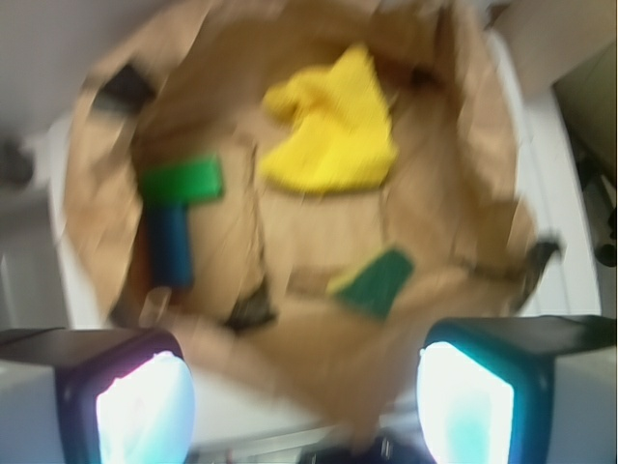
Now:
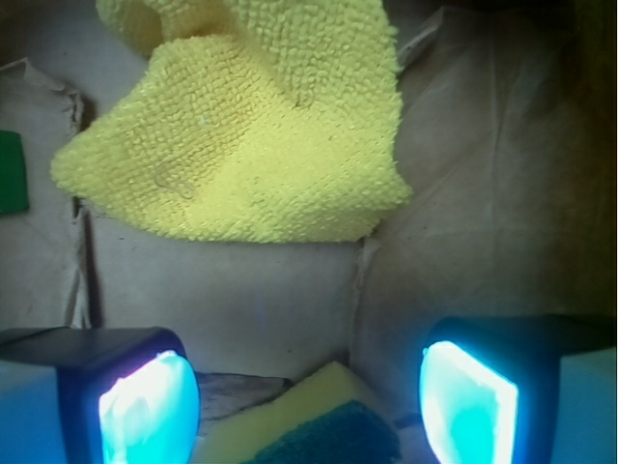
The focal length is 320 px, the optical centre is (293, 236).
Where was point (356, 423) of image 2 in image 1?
[396, 252]
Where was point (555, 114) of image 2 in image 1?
[453, 121]
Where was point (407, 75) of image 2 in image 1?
[389, 117]
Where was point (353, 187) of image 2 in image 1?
[377, 154]
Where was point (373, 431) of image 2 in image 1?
[404, 254]
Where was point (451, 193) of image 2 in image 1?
[418, 163]
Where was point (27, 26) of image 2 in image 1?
[218, 112]
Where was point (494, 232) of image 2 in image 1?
[442, 177]
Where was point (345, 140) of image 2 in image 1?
[371, 140]
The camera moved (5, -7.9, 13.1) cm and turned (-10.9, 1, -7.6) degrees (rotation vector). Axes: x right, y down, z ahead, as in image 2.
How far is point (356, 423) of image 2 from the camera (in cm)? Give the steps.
Match in image 1: (396, 252)
Lens distortion: small
Corrected for the turn = (396, 252) rotated by (10.9, -1, 7.6) degrees = (391, 204)
Parallax in y = 204 − 423 = -219 px
Pixels from centre = 204 − 236 = -32 px
Depth = (focal length × move down − pixels from centre × move ahead) ÷ parallax = (320 × (-7.9) − (-32) × 13.1) ÷ (-219) = (-2528 − (-419.2)) ÷ (-219) = -2108.8 ÷ (-219) = 9.6 cm
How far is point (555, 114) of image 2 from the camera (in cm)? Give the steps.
Match in image 1: (453, 121)
Lens distortion: too large to triangulate
Depth ≈ 9.6 cm
